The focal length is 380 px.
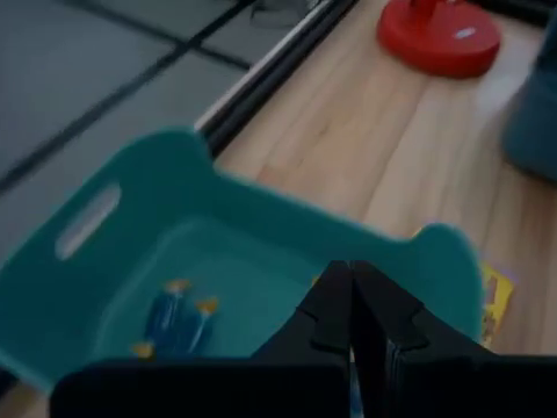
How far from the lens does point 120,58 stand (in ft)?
5.829

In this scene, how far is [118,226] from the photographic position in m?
0.228

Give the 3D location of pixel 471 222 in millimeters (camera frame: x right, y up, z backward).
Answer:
(156, -11, -291)

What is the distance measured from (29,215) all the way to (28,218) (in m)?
0.013

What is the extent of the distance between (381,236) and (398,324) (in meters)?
0.159

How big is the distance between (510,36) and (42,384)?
58.2 centimetres

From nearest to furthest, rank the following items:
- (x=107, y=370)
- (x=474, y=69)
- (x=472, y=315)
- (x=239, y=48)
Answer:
(x=107, y=370), (x=472, y=315), (x=474, y=69), (x=239, y=48)

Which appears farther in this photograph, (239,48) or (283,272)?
(239,48)

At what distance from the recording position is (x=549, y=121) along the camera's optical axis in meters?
0.275

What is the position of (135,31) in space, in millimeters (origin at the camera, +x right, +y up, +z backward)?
(-704, 874, -1910)

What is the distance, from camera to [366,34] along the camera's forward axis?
45.1 centimetres

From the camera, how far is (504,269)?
0.266 m

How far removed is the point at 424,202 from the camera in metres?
0.301

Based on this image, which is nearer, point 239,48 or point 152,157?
point 152,157

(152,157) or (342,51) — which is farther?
(342,51)

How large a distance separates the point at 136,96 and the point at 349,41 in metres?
1.395

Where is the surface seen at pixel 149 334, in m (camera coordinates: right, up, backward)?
(-0.073, -0.072, -0.219)

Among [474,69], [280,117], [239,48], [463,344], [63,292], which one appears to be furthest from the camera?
[239,48]

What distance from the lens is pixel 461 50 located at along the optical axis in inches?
15.57

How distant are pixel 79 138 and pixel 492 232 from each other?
1529 mm

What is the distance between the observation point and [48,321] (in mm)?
190

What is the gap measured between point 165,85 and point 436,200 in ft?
5.247

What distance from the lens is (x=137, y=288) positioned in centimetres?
24.3
